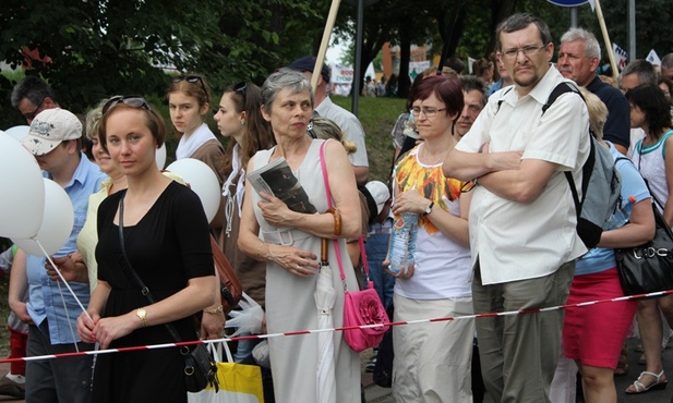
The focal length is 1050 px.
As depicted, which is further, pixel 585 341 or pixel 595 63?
pixel 595 63

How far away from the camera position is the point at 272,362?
5.31 metres

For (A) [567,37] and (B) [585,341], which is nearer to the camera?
(B) [585,341]

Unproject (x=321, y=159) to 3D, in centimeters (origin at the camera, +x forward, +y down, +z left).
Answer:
(516, -21, 8)

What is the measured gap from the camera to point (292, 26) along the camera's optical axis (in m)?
25.5

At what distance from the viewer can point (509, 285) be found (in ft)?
16.2

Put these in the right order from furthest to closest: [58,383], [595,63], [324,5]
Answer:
[324,5]
[595,63]
[58,383]

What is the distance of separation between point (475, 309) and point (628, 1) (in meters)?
8.80

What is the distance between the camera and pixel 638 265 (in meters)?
5.95

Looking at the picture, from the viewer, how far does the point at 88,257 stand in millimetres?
5031

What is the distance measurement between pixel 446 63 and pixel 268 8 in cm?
421

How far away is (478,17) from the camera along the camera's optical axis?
4347cm

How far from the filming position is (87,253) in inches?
198

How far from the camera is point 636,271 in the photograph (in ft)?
19.4

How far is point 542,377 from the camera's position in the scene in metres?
5.02

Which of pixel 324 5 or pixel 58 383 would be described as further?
pixel 324 5

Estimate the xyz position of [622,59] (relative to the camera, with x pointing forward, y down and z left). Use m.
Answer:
(16.58, -2.26, -4.53)

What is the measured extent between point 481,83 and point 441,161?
131cm

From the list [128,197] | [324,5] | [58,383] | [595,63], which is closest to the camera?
[128,197]

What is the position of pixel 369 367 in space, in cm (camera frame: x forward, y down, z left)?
(786, 125, -25)

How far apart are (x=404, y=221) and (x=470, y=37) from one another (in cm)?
4817

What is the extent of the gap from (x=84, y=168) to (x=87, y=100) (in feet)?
16.6

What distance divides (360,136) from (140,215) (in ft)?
9.79
